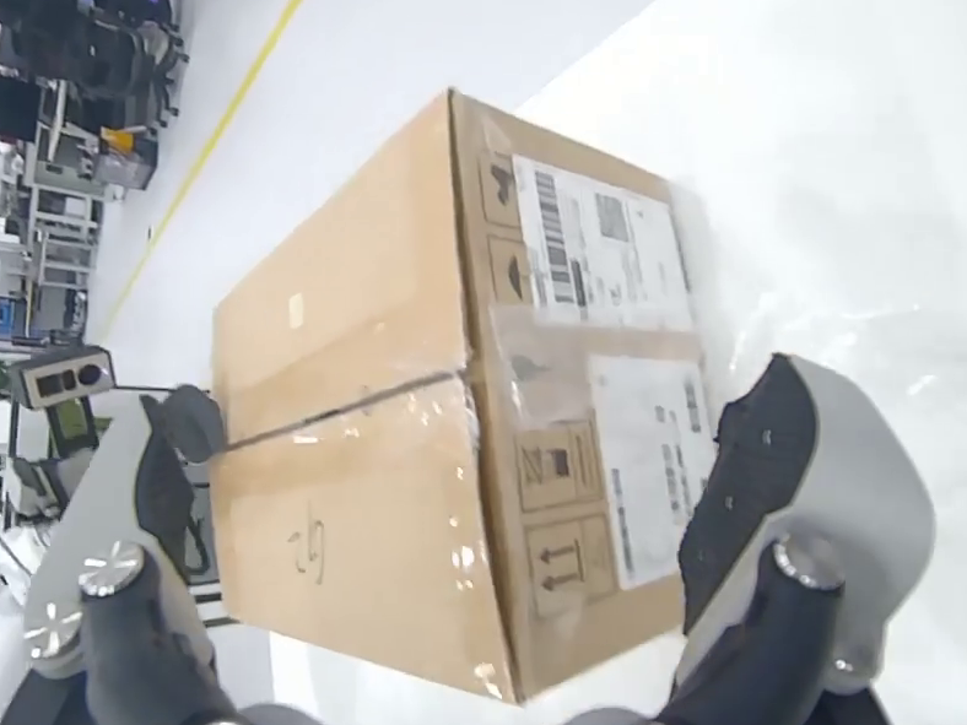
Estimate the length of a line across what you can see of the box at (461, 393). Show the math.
Actual size ≈ 24.1 cm
Edges: (408, 671), (515, 120)
Apparent size = sqrt((515 - 408)^2 + (671 - 120)^2) = 561 px
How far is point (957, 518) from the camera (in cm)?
22.7
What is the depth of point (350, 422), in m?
0.283
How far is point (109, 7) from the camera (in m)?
3.471
